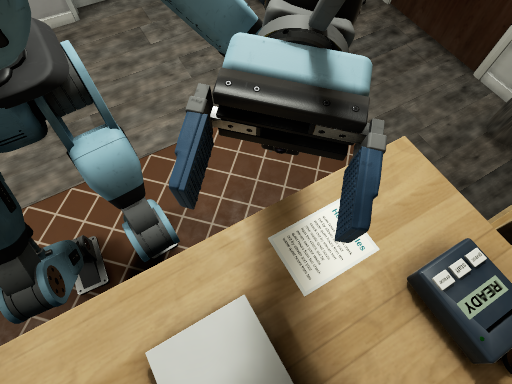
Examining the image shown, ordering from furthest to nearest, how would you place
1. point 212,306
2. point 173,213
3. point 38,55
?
1. point 173,213
2. point 38,55
3. point 212,306

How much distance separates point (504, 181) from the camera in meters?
1.684

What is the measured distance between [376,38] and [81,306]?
7.595 feet

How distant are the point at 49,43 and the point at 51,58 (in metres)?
0.051

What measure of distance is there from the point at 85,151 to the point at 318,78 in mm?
721

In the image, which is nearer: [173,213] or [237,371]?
[237,371]

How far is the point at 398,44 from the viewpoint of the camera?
84.92 inches

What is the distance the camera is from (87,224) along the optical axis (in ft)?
4.898

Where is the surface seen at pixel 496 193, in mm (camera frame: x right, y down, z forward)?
(1200, 7, 1649)

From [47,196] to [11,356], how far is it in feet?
4.258

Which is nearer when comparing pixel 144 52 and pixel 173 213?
pixel 173 213

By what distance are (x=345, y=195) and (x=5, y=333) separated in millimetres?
1570

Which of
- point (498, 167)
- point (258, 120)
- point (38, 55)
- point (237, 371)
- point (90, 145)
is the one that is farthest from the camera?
point (498, 167)

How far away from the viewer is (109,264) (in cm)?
141.1

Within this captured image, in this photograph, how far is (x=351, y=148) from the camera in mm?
1742

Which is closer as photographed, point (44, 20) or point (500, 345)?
point (500, 345)

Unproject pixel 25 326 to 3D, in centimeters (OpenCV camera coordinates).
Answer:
(-89.7, 52.4, 128.6)

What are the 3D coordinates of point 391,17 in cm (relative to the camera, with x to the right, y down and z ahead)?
(93.8, -120.9, 228.9)

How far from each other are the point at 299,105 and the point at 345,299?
389 millimetres

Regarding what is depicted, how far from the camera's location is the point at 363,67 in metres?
0.208

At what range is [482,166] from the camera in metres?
1.723

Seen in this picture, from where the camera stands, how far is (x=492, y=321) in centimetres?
44.8

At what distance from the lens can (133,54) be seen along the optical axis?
2030 mm
